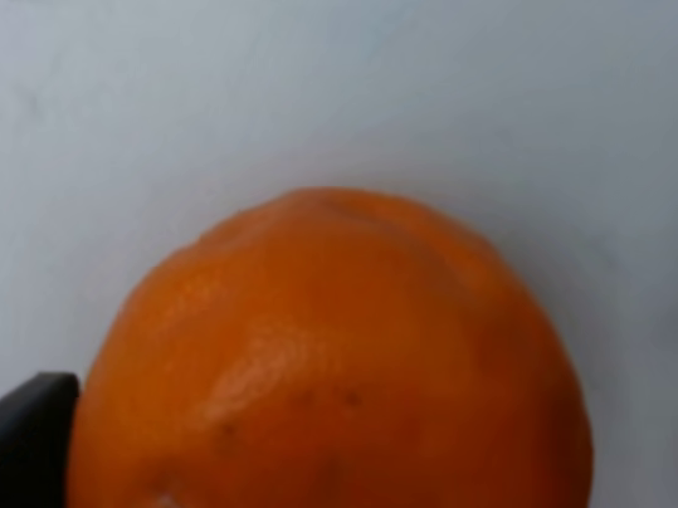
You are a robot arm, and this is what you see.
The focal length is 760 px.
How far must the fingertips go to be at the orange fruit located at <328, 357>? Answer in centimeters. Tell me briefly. The orange fruit located at <328, 357> sits 4.0 cm from the gripper's fingertips.
